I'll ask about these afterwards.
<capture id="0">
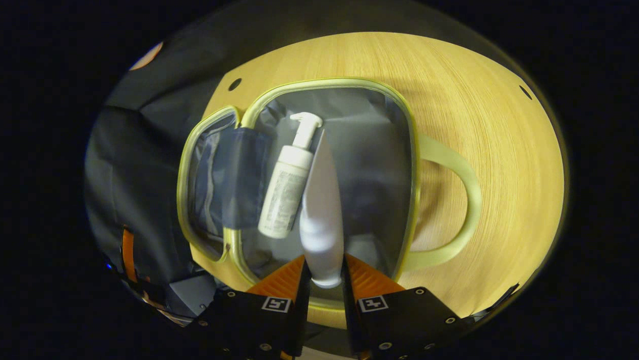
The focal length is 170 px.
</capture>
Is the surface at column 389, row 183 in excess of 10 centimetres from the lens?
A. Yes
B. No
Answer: A
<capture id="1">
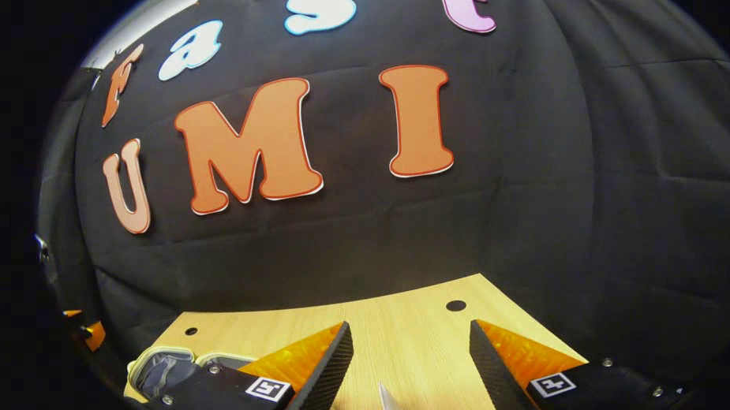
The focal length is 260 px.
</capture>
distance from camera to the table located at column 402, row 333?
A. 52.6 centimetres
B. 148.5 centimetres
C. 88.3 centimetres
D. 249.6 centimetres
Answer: A
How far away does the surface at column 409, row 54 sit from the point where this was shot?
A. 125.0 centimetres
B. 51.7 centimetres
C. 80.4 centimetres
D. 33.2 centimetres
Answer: B
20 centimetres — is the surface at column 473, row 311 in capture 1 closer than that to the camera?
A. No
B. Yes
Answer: A
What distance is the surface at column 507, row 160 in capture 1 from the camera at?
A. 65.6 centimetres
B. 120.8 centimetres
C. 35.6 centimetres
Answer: A
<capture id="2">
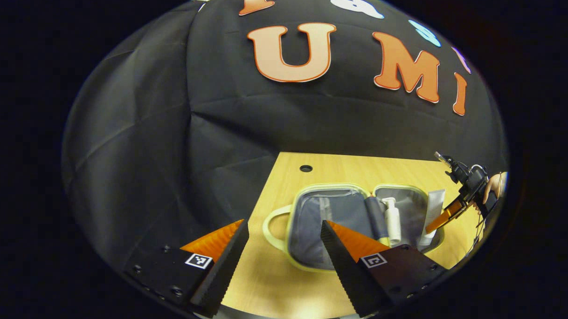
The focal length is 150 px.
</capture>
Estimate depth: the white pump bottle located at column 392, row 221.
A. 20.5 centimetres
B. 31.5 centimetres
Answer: B
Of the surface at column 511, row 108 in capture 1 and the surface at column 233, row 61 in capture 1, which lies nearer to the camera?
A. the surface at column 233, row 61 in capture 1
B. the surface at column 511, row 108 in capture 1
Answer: A
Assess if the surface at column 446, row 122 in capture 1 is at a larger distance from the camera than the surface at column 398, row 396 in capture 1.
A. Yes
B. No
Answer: A
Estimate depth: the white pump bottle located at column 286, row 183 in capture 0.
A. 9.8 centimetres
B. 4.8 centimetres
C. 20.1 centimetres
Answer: C
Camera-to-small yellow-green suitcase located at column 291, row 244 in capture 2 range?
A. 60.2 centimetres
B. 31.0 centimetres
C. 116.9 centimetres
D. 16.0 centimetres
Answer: B
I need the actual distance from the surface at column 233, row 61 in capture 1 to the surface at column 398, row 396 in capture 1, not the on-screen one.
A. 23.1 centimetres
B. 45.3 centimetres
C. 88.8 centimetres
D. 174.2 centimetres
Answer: C
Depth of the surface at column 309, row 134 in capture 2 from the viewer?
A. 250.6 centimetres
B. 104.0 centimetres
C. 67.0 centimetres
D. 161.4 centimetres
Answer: C
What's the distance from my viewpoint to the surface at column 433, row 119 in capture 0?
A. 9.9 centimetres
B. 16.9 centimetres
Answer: B
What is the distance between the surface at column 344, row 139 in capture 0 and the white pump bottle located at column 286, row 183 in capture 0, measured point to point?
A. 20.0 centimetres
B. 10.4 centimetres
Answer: B
